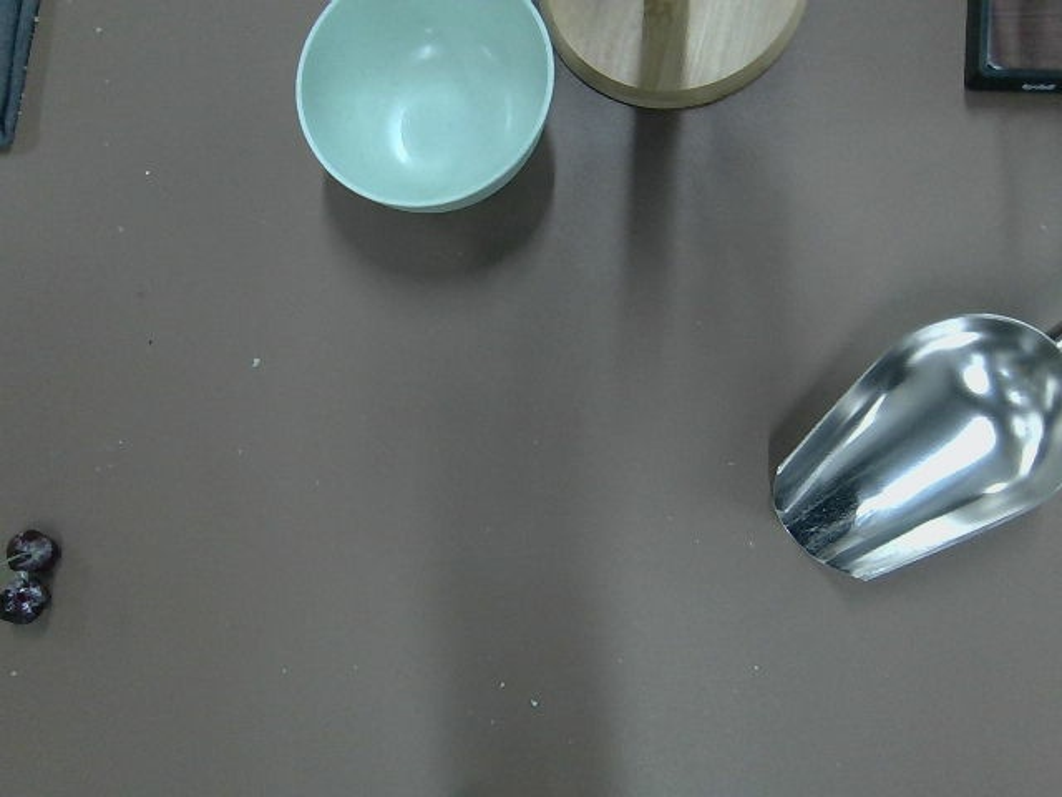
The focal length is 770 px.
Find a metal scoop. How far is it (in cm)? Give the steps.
Position in the image: (941, 447)
Edge pixels: (884, 356), (967, 537)
Span in pixels = √((967 − 884)² + (537 − 356)²) = 199 px
Real span ≈ 9.5 cm
Depth = focal length × real span / span in pixels = 770 × 9.5 / 199 = 36.8 cm
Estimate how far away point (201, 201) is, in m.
0.458
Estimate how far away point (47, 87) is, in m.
0.479
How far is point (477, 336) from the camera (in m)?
0.430
